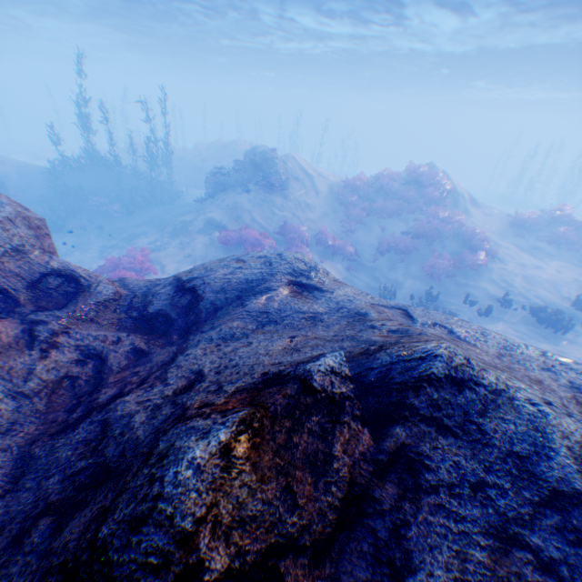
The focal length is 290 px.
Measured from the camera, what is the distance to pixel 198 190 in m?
27.5

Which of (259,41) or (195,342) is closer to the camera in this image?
(195,342)

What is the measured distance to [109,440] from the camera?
2.53m

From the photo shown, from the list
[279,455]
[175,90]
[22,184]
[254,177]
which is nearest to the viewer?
[279,455]

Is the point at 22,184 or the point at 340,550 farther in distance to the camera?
the point at 22,184

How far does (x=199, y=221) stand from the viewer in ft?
52.4

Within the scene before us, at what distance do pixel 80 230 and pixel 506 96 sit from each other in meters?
54.2

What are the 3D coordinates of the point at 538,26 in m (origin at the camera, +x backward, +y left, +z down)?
(-17.98, -15.31, -16.33)

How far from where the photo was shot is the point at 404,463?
7.86ft

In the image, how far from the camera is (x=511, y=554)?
216 centimetres

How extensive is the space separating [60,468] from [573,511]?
13.6 ft

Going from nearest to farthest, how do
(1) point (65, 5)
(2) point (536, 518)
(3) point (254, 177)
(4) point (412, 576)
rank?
(4) point (412, 576)
(2) point (536, 518)
(3) point (254, 177)
(1) point (65, 5)

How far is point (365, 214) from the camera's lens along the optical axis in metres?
17.6

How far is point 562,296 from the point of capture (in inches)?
501

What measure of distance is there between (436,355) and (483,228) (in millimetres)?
17715

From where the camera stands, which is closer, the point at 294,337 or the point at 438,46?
the point at 294,337

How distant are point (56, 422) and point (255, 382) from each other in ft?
7.96

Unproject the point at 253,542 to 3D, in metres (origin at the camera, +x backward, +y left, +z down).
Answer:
(-1.59, 0.21, 1.37)

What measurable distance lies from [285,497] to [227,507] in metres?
0.42

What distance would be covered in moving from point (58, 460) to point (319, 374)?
8.08ft

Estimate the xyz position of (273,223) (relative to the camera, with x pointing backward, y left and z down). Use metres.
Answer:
(-15.95, 0.97, -3.71)

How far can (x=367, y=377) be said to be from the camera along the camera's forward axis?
9.19ft

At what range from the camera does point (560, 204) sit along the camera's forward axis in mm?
17109
